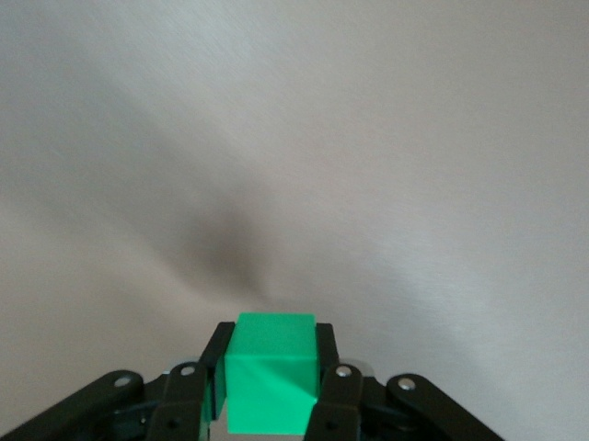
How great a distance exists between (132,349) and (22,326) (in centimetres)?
6.3

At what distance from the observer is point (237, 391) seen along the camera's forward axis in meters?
0.132

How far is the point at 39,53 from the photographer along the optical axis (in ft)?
0.594

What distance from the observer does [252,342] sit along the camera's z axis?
0.139 metres

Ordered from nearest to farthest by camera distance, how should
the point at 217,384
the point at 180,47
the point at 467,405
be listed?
1. the point at 217,384
2. the point at 180,47
3. the point at 467,405

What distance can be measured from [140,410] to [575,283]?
0.772 ft

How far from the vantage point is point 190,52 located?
0.591 ft

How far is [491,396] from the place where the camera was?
0.222 m

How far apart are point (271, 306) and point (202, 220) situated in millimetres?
64

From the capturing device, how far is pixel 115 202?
198 mm

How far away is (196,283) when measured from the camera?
0.686ft

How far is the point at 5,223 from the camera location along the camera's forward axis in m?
0.199

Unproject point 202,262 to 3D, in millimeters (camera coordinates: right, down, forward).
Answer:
(-55, 22, 206)

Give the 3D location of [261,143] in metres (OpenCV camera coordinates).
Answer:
(-0.019, -0.044, 0.192)

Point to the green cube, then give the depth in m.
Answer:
[271,383], 0.131 m

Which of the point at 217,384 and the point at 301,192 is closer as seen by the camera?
the point at 217,384

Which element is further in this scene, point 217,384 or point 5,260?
point 5,260

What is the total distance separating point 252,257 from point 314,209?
4.6 cm
